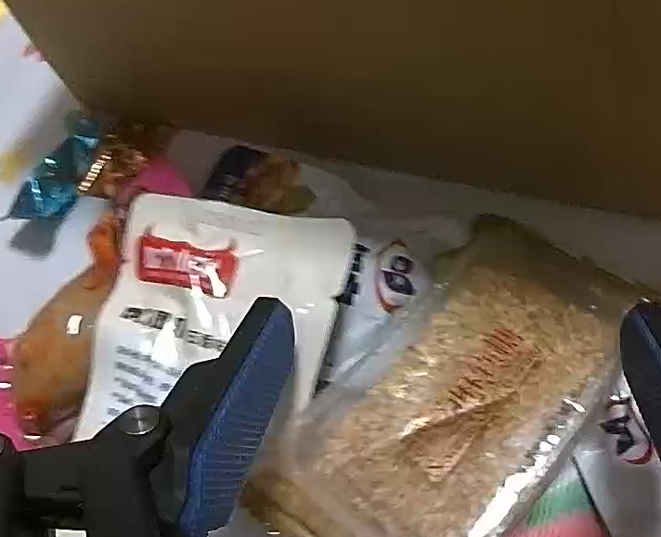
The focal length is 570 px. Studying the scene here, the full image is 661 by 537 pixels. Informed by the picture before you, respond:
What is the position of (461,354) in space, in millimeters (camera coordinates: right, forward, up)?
(29, 126, -20)

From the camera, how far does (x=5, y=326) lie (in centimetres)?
21.8

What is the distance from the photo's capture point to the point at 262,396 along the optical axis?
108mm

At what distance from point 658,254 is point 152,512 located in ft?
0.468

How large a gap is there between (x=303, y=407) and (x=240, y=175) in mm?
83

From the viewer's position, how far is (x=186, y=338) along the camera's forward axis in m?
0.148

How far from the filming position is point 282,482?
123 mm

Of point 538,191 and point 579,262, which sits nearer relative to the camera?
point 579,262

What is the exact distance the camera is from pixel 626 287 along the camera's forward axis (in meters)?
0.129

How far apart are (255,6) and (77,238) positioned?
0.452ft

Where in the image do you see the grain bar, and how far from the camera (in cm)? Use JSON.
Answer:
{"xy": [473, 398], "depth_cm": 11.9}

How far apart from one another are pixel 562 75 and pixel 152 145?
0.173 metres

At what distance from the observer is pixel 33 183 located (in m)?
0.220

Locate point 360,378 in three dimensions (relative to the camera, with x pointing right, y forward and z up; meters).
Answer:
(0.006, 0.130, -0.025)

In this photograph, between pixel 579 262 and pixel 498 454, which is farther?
pixel 579 262

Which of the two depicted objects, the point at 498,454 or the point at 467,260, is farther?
the point at 467,260

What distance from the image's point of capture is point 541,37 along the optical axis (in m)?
0.104

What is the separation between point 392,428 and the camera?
12.1 centimetres
